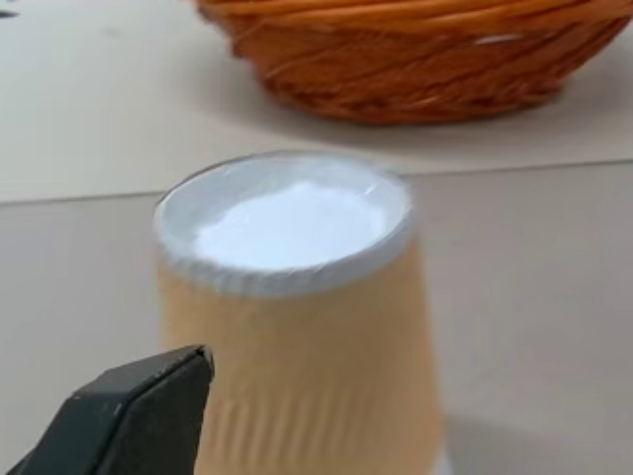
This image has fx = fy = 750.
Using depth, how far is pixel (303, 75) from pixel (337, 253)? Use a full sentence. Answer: The straight-line distance between pixel (303, 75) and pixel (337, 253) is 27.2 cm.
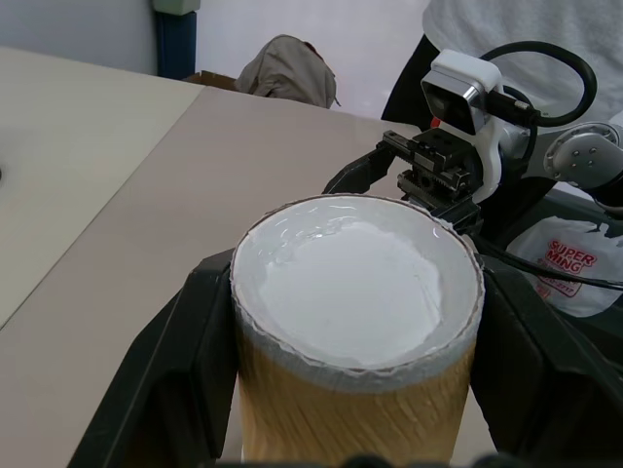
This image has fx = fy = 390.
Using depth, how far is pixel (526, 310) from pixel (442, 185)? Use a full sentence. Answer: The straight-line distance between pixel (526, 310) and pixel (442, 185) is 21.2 cm.
